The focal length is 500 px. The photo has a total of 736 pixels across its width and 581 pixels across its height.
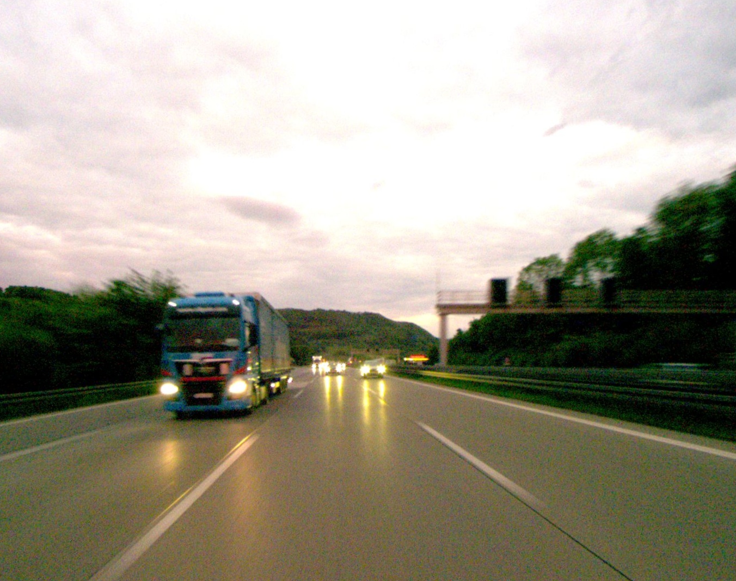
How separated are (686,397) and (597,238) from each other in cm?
7284

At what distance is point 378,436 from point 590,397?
7012 mm

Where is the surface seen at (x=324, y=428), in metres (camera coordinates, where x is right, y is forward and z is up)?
(-1.11, 11.62, -3.38)

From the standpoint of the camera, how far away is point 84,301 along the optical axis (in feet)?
98.7

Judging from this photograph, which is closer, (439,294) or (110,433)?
(110,433)

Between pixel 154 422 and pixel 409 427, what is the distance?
7.56 meters

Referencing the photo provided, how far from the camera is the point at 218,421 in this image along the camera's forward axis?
1370 centimetres

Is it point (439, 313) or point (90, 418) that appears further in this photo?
point (439, 313)

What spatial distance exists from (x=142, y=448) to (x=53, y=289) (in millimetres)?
23164

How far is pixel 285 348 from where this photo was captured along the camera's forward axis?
84.6 feet

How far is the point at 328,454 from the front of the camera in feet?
27.8

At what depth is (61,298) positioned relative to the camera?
2728cm

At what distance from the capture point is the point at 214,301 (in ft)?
47.8

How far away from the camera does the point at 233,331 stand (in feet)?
52.2

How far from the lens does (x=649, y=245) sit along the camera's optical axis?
2572 inches

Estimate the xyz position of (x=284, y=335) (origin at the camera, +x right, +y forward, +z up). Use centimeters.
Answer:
(-449, 2577, -246)

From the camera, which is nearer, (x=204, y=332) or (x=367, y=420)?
(x=367, y=420)

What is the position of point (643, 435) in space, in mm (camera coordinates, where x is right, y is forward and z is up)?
(5493, 10128, -2968)

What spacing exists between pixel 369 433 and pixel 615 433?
5.13 metres

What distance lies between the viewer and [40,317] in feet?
84.8

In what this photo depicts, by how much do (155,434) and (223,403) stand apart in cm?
231

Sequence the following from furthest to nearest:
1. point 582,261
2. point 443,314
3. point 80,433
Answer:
point 582,261, point 443,314, point 80,433

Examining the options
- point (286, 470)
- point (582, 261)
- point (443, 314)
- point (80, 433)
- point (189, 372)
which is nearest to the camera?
point (286, 470)
